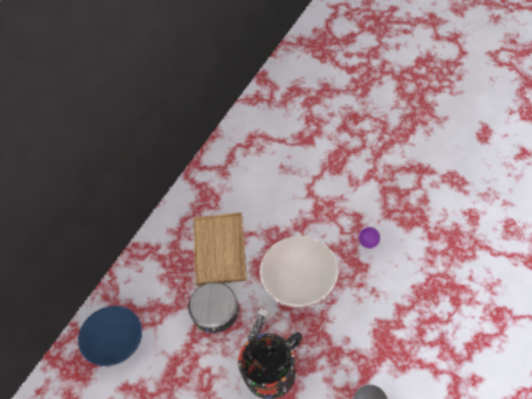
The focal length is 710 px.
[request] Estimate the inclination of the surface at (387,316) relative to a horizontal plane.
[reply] 0 degrees
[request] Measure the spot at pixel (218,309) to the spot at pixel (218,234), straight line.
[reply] 6.7 in
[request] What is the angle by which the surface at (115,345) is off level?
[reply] 0 degrees
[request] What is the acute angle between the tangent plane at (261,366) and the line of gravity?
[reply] 90 degrees
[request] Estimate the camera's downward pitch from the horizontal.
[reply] 57 degrees
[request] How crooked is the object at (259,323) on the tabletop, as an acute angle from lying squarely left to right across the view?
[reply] 65 degrees
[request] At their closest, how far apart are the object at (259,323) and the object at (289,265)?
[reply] 0.9 in
